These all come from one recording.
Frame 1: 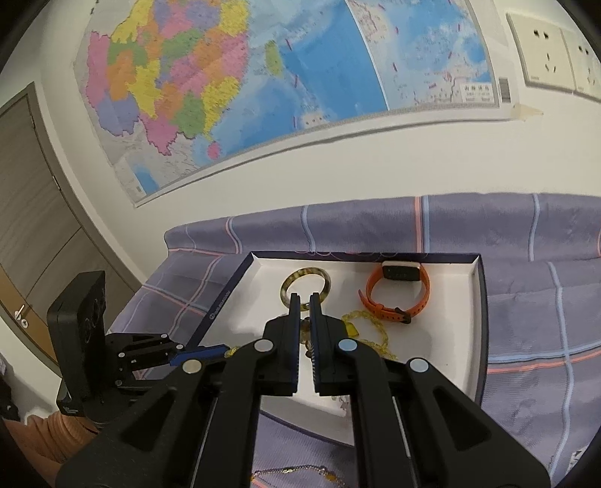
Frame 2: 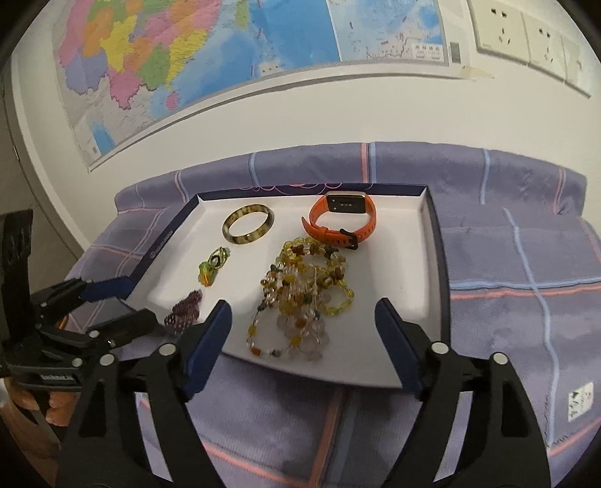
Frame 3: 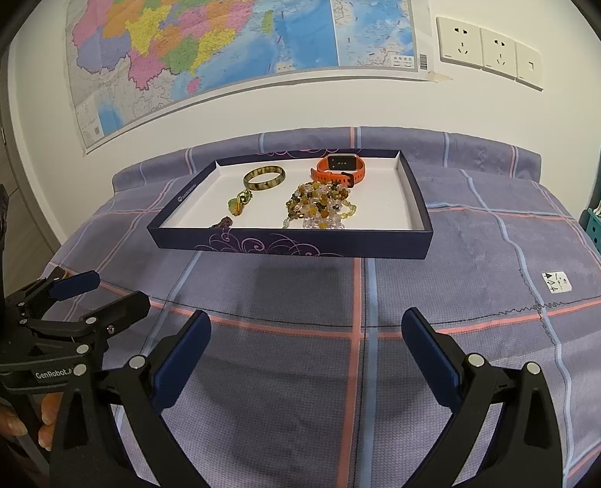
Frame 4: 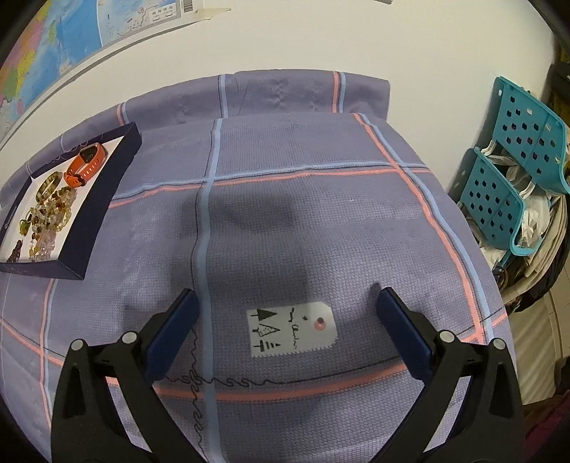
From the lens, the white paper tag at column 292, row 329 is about 0.10 metres away.
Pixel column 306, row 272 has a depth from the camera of 0.12 metres.
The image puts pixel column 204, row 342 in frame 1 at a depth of 0.25 metres.
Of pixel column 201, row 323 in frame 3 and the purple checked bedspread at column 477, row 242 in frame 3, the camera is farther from the purple checked bedspread at column 477, row 242 in frame 3.
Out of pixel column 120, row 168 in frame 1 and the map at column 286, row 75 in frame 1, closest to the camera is the map at column 286, row 75 in frame 1.
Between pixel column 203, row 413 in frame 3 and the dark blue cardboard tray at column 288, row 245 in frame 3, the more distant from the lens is the dark blue cardboard tray at column 288, row 245 in frame 3.
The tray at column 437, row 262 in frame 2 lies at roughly 0.15 metres from the camera.
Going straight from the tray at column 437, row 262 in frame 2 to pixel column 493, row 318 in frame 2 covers 0.07 metres.
